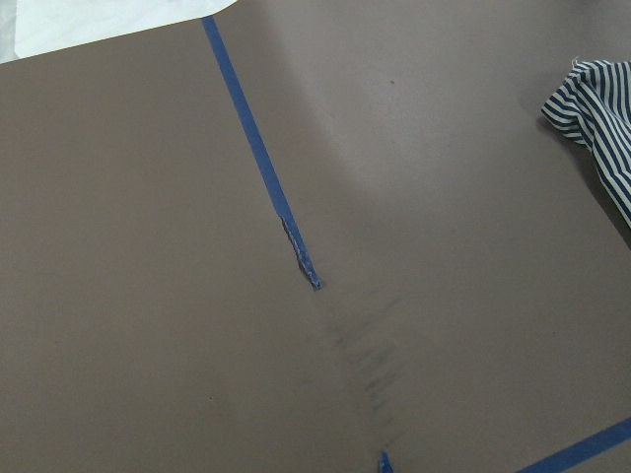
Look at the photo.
Point x=579, y=54 has a depth from the camera of 15.5 inches.
Along the camera's viewing axis, point x=241, y=49 is 14.8 inches out.
Comparing point x=508, y=451 and point x=356, y=23, the smaller distance from the camera belongs to point x=508, y=451.
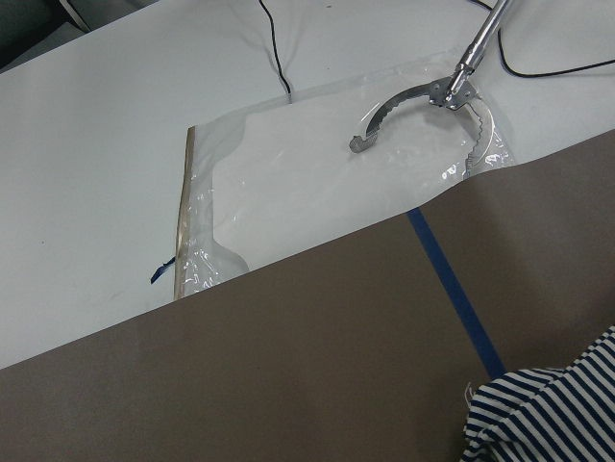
Point x=258, y=189 has a depth from the camera of 20.5 inches.
Along the camera's viewing axis, point x=411, y=313 is 11.7 inches out.
Comparing point x=85, y=114 and point x=588, y=306, the smaller distance from the camera belongs to point x=588, y=306.
